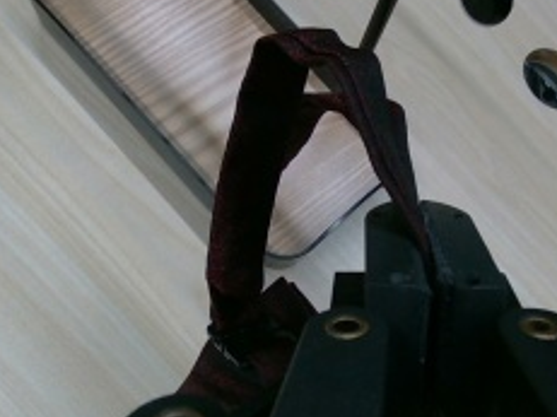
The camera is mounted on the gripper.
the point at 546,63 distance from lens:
37.1 centimetres
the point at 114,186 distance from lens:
28.3 centimetres
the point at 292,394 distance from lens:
6.1 centimetres
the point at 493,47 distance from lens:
34.9 centimetres
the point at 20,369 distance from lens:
25.1 centimetres
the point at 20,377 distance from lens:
25.0 centimetres
